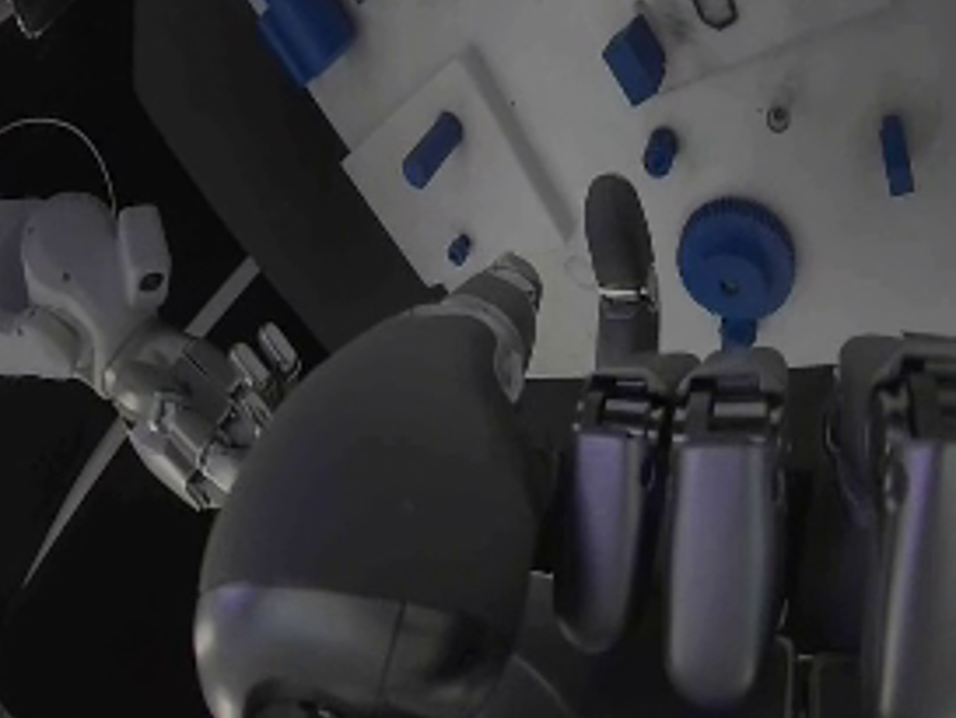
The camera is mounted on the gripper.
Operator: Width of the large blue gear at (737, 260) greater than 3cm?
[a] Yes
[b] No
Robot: [a]
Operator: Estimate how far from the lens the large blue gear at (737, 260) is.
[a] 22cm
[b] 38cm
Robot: [a]
